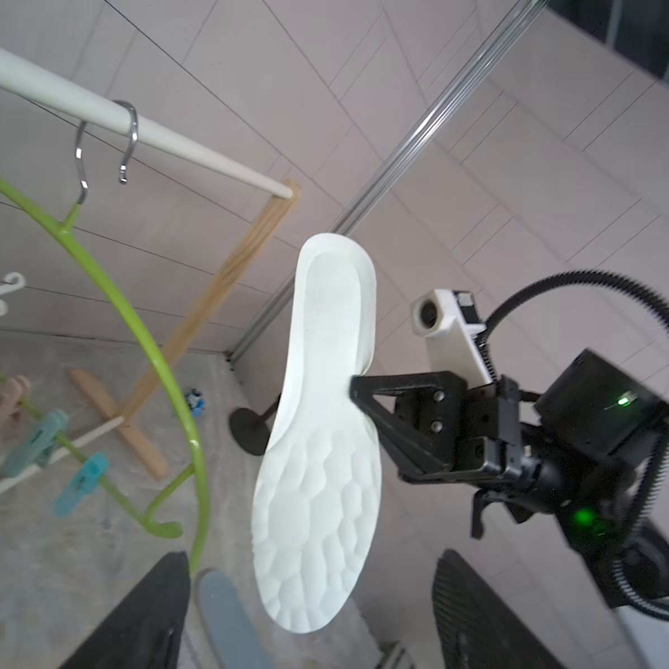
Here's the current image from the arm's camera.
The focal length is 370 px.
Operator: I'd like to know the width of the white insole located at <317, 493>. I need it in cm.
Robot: The white insole located at <317, 493>: about 7.2cm.
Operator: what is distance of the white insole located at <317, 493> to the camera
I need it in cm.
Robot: I'd estimate 23.1cm.
